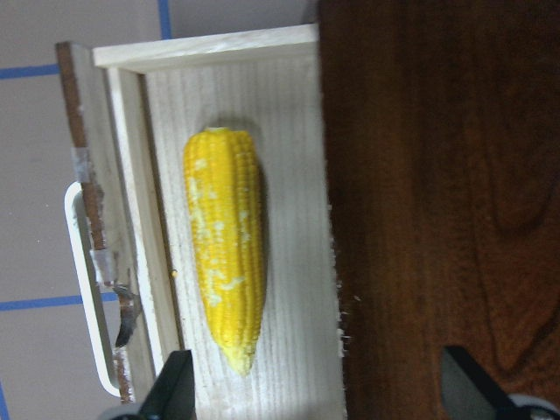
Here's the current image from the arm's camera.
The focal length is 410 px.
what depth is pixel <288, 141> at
Pixel <288, 141> appears at a camera distance of 300 mm.
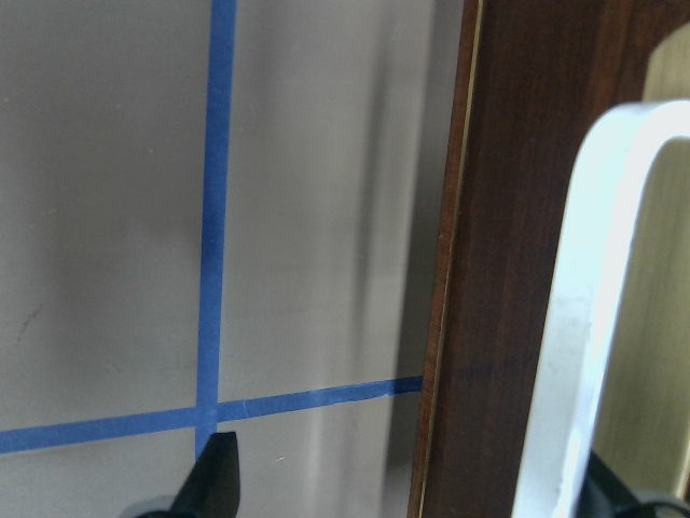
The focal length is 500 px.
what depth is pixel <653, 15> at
Pixel <653, 15> appears at a camera distance of 171 mm.
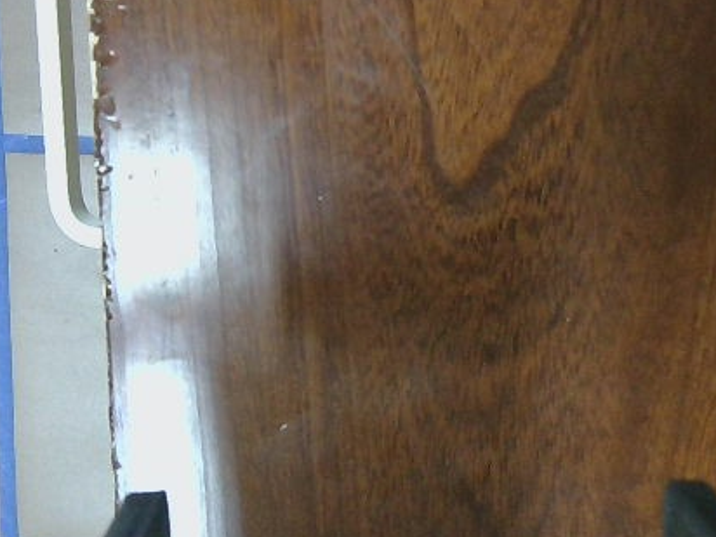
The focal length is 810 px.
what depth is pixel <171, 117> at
Pixel <171, 117> appears at a camera distance of 220 mm.
